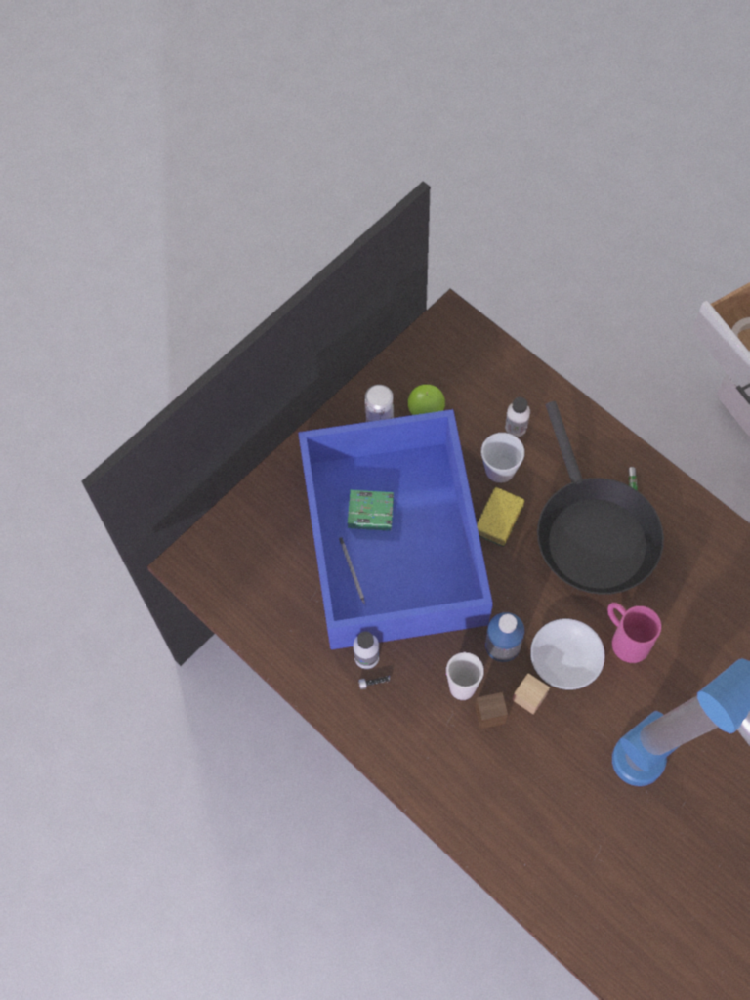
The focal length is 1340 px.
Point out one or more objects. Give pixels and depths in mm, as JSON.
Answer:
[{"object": "bottle", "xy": [366, 649], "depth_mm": 2421}, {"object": "mug", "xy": [634, 632], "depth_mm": 2514}]

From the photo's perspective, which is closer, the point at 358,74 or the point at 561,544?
the point at 561,544

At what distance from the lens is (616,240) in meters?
3.836

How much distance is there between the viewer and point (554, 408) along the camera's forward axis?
2632 mm

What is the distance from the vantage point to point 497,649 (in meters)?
2.443

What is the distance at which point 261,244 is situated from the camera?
151.70 inches

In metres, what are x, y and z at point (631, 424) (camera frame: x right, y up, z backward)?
(0.687, 0.203, -3.597)

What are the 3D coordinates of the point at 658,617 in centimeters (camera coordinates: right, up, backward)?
(51.0, -21.1, -241.2)

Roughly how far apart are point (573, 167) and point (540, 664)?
1962 millimetres

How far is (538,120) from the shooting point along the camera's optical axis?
4015 millimetres

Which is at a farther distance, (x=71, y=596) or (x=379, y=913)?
(x=71, y=596)

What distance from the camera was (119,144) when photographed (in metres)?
4.009

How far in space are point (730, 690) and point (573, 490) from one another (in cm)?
83.7

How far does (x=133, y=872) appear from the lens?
10.317 ft

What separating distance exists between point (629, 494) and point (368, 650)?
1.979 ft

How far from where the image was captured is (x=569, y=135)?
13.092 ft

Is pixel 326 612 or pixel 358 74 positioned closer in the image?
pixel 326 612

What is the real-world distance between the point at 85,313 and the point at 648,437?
5.235 feet
